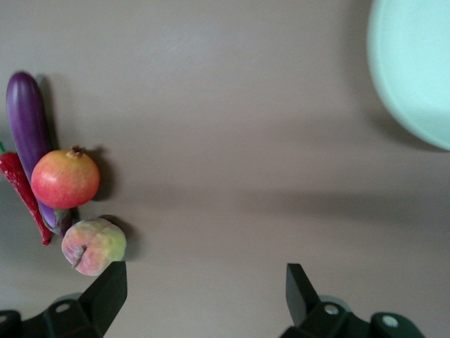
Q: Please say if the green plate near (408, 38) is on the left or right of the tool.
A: Right
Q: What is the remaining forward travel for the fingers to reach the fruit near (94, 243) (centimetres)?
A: 19.0 centimetres
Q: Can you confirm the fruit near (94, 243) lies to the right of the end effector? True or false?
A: False
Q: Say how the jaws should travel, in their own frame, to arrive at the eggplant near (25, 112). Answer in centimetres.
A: Left: 24.9 centimetres; up: 11.2 centimetres; forward: 20.4 centimetres
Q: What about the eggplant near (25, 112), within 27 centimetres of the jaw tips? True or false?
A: False
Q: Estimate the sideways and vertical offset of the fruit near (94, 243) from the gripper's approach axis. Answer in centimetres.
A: Left: 16.3 centimetres; down: 5.9 centimetres
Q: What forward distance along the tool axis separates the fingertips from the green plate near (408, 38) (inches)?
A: 4.0 inches
